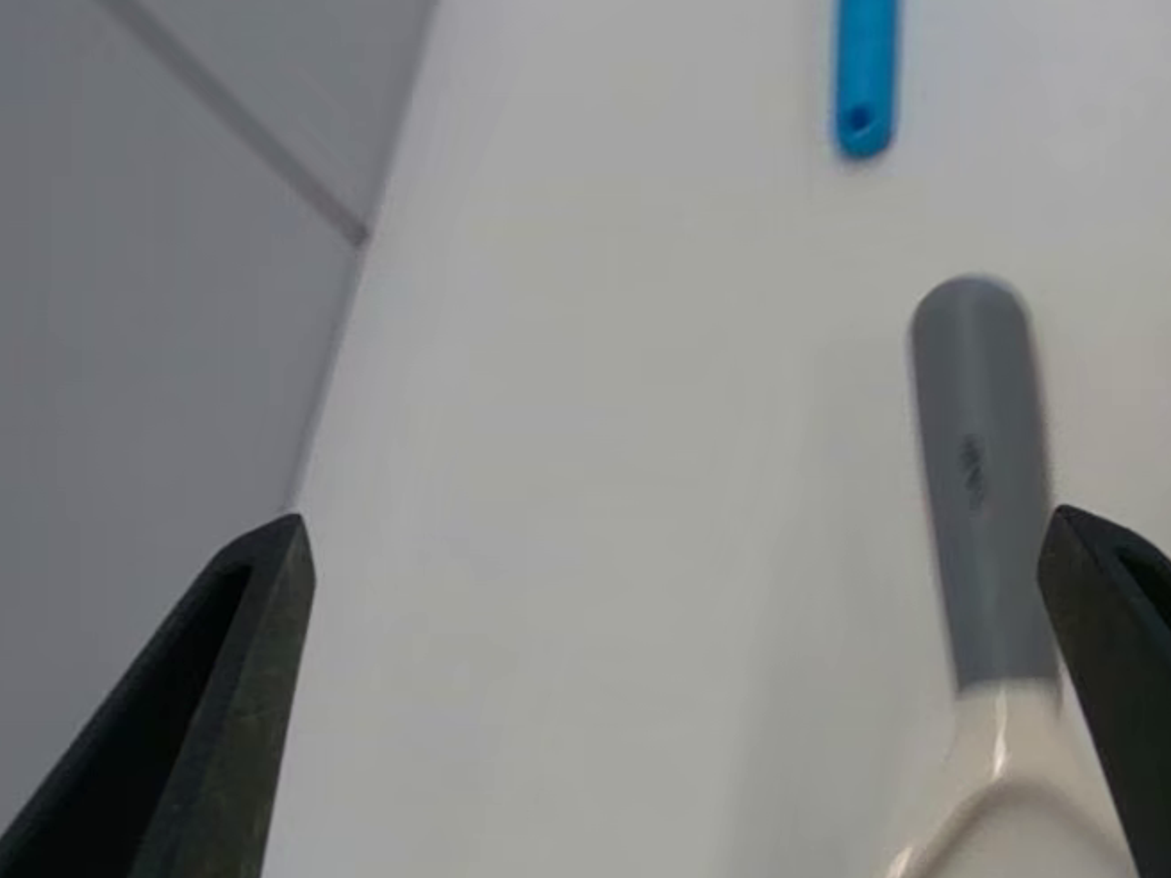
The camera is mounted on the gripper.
**If the robot picked up the grey handle, which way would it have to carry it in the image to reach the peeler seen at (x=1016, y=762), down or up?**
down

**Given a 40 mm finger opening, is the grey handle narrow enough?**
yes

**Does the grey handle need to be pushed right or left to be horizontally centred in the photo?**
left

**To sit in the horizontal centre of the image, should the peeler move right or left?**
left

